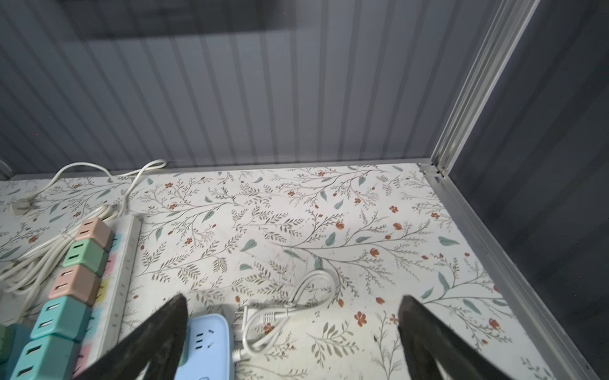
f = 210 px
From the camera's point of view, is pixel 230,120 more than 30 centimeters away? Yes.
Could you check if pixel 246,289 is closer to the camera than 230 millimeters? No.
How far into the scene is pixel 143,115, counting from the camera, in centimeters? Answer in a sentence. Pixel 143,115 appears at a camera distance of 50.0 centimeters.
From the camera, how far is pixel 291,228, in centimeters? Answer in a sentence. The depth of pixel 291,228 is 41.1 centimeters.
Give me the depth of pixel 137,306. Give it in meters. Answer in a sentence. Along the camera's viewing axis, pixel 137,306 is 0.325 meters out.
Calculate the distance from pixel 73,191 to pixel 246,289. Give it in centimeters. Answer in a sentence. The actual distance between pixel 73,191 and pixel 246,289 is close to 51.4 centimeters.
